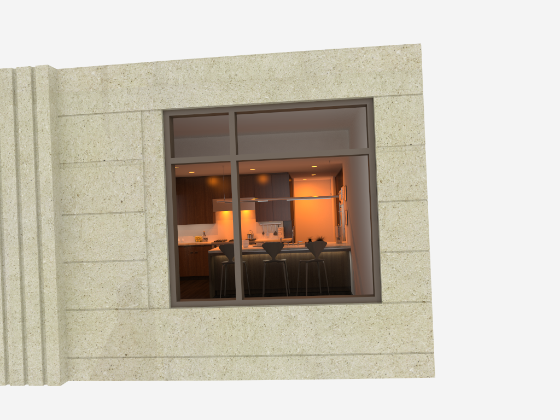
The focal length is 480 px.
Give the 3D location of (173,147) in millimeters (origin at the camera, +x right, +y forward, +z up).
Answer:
(-1214, 5508, 705)

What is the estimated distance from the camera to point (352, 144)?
788 centimetres

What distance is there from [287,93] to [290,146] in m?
3.44

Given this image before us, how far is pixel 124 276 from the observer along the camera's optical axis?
5.38 metres

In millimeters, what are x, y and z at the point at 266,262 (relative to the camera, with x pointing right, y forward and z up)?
(-253, 9169, -998)

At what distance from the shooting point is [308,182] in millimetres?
15964

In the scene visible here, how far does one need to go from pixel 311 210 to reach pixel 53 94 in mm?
11222

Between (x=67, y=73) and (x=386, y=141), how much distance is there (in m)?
3.63

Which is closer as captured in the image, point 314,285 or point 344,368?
point 344,368

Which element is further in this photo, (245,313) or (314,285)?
(314,285)

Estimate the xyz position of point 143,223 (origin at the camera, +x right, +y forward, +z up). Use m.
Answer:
(-1.51, 5.36, -0.15)

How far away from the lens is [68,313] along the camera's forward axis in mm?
5460

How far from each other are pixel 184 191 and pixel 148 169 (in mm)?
7026

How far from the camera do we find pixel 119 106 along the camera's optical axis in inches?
212

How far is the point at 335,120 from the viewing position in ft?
24.8

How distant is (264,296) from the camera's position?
366 inches

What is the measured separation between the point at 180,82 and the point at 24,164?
1947 mm

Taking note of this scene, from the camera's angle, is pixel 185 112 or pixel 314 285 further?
pixel 314 285

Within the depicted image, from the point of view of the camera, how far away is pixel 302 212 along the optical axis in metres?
16.0

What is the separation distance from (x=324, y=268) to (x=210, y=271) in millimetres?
2187

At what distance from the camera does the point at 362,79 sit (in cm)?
515
